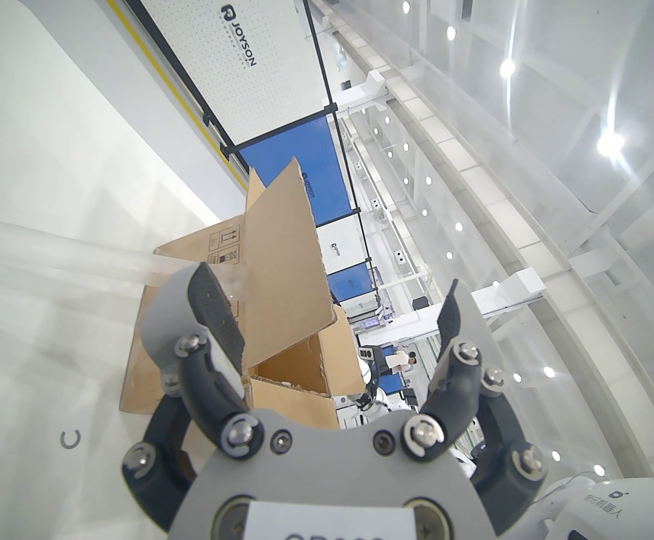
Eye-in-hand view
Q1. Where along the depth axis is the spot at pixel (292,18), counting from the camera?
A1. approx. 1.65 meters

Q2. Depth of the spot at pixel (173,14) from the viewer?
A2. approx. 1.46 meters

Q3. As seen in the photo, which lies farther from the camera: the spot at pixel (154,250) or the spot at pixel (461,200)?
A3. the spot at pixel (461,200)

